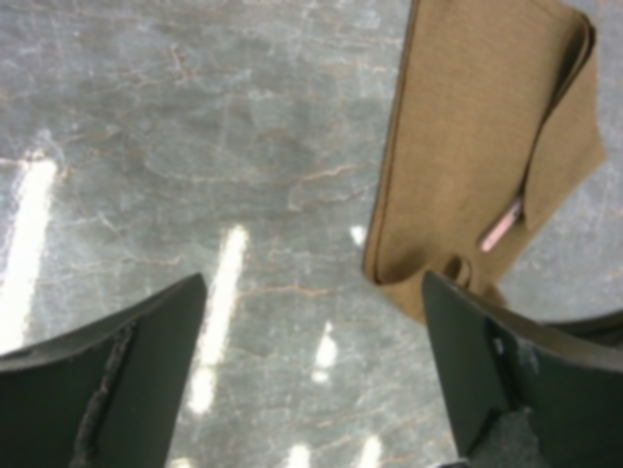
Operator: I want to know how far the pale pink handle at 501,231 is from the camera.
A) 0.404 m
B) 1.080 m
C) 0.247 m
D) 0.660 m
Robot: A) 0.404 m
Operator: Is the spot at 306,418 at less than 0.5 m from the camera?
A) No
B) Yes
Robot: B) Yes
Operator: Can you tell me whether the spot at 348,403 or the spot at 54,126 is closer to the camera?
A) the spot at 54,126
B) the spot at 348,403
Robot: A) the spot at 54,126
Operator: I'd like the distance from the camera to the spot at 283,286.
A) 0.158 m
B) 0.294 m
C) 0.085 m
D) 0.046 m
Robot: B) 0.294 m
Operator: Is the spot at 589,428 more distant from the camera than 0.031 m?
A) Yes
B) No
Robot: A) Yes
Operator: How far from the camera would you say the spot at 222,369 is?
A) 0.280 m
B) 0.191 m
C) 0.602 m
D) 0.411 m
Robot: A) 0.280 m
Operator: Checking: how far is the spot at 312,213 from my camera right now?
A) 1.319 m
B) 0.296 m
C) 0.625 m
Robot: B) 0.296 m
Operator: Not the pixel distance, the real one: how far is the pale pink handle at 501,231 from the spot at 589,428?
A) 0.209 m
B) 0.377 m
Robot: B) 0.377 m
